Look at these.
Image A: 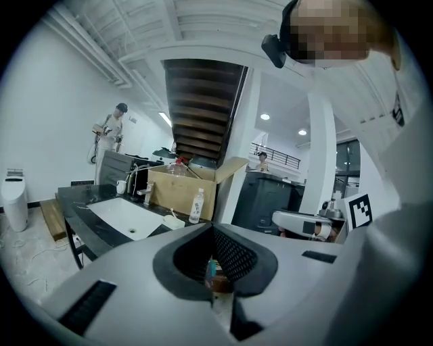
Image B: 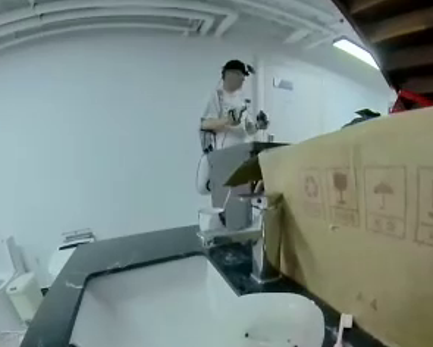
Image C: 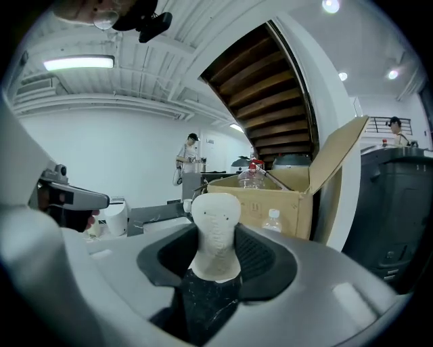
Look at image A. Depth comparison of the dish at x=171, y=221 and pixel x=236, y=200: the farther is pixel x=236, y=200.
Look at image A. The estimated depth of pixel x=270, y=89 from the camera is 6.1 feet.
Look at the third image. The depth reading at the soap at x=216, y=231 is 0.3 feet.
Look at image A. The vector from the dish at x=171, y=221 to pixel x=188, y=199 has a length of 0.7 feet.
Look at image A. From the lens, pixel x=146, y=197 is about 2.1 feet away.
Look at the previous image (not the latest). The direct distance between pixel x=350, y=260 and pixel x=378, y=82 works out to 14.8 feet.
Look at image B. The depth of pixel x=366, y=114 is 4.2 feet.
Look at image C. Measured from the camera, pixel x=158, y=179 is 7.4 feet away.
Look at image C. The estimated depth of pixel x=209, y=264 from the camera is 0.3 feet.
